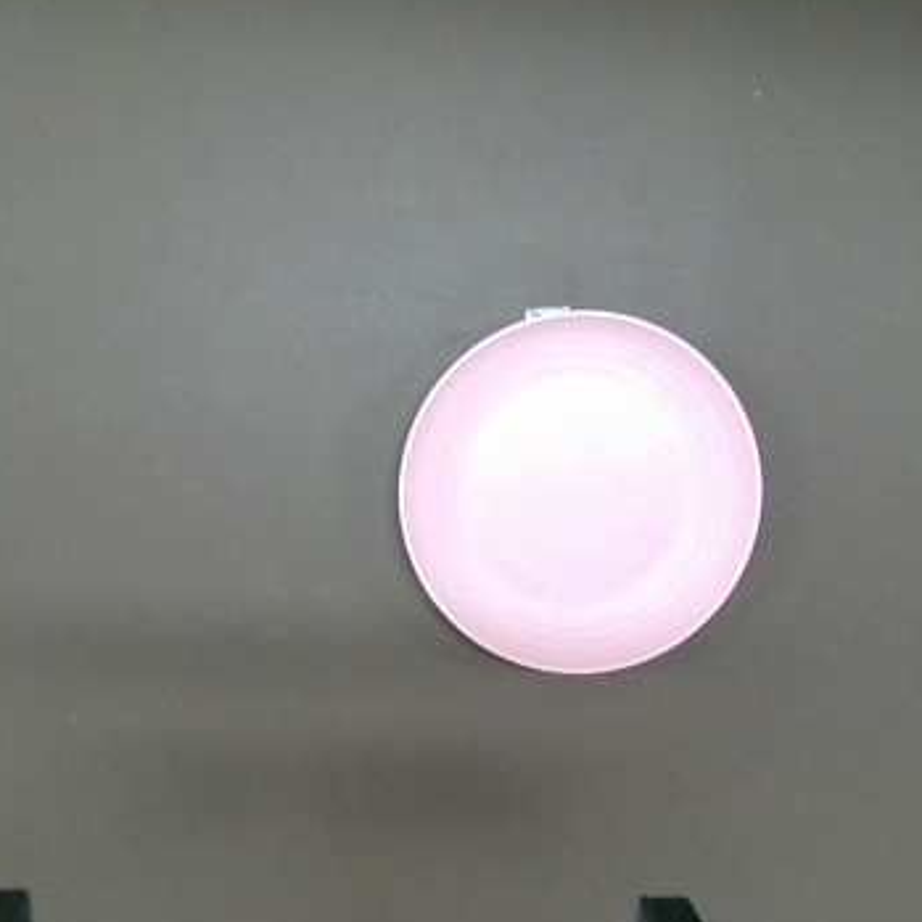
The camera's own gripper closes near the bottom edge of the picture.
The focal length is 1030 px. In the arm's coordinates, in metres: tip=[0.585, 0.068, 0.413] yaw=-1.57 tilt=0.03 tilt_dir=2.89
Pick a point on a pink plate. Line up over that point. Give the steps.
Pink plate: at (579, 471)
Going straight down, the gripper lands at: (390, 552)
Offset right in the picture ≈ 0.106 m
Offset up in the picture ≈ 0.044 m
Picture right, in the arm's axes = (cos(yaw), sin(yaw)) = (cos(-1.57), sin(-1.57)) = (0.001, -1.000)
Picture up, in the arm's axes = (-sin(yaw), cos(yaw)) = (1.000, 0.001)
Move = offset right · picture right + offset up · picture up = 0.106 · (0.001, -1.000) + 0.044 · (1.000, 0.001) = (0.044, -0.106) m
New position = tip + move = (0.585, 0.068) + (0.044, -0.106) = (0.629, -0.038) m
Length of the move = √(0.044² + (-0.106)²) = 0.115 m
Lined up to begin with (within 0.02 m)? 0.115 ≥ 0.02, so no
